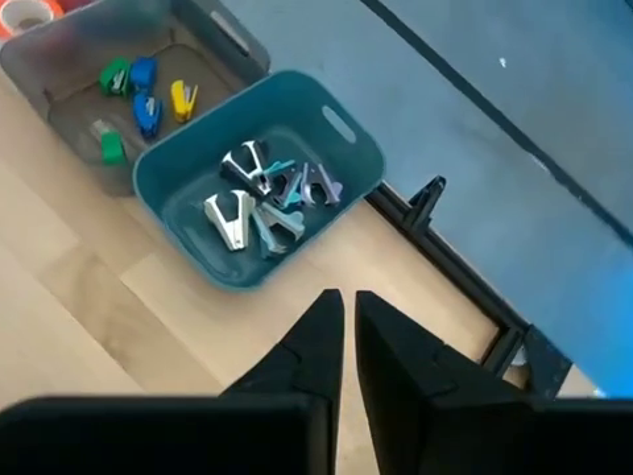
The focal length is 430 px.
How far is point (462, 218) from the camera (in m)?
1.555
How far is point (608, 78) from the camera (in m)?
2.063
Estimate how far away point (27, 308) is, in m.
0.357
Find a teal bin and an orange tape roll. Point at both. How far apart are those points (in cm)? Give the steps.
Teal bin: pixel (284, 112), depth ≈ 44.8 cm
Orange tape roll: pixel (15, 20), depth ≈ 38.7 cm
Difference in the image plane ≈ 25.1 cm
Depth difference = 44.8 - 38.7 = 6.1 cm
Distance = √(difference in the image plane² + depth difference²) = √(25.1² + 6.1²) = 25.8 cm
